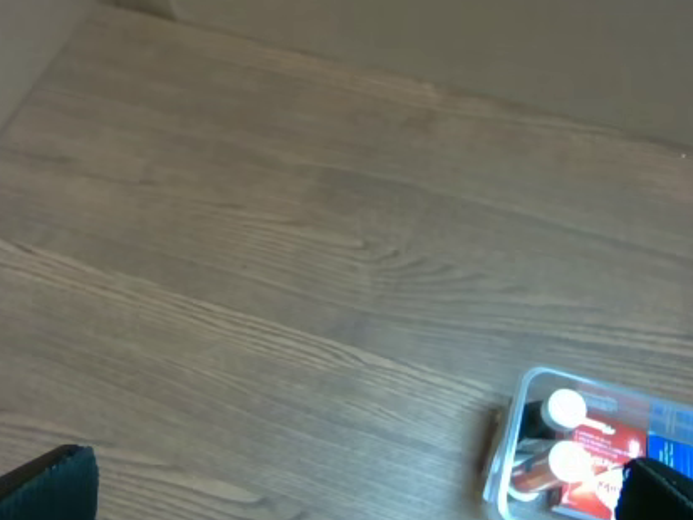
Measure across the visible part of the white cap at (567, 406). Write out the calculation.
Physical span ≈ 3.4 cm
Opposite edges: (549, 424), (579, 395)
Span in the image = sqrt((579 - 549)^2 + (424 - 395)^2) = 42 px
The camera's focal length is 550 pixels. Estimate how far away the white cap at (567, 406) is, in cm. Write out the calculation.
Distance from the camera = focal length * physical span / span in the image = 550 * 3.4 / 42 = 44.5 cm
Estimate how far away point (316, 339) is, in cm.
56.0
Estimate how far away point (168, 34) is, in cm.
73.6
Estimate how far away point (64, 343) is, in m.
0.552
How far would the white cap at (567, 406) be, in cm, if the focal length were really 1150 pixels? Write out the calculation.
Distance from the camera = focal length * physical span / span in the image = 1150 * 3.4 / 42 = 93.1 cm
